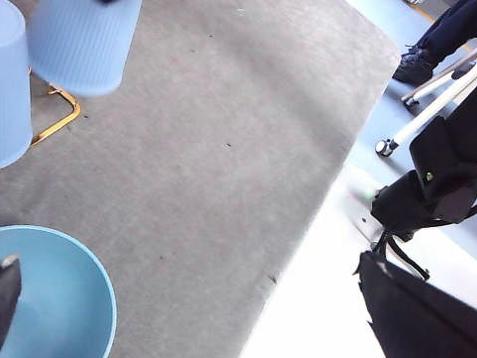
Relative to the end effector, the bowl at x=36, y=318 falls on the left.
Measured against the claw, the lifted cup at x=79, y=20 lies left.
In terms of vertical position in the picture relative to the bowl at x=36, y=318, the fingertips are further up.
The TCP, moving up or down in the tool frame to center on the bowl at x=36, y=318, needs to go 15.0 centimetres down.
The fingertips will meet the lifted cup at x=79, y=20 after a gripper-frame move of 8.2 centimetres left, 5.1 centimetres up and 23.9 centimetres forward.
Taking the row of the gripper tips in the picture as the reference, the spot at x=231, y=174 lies above it.
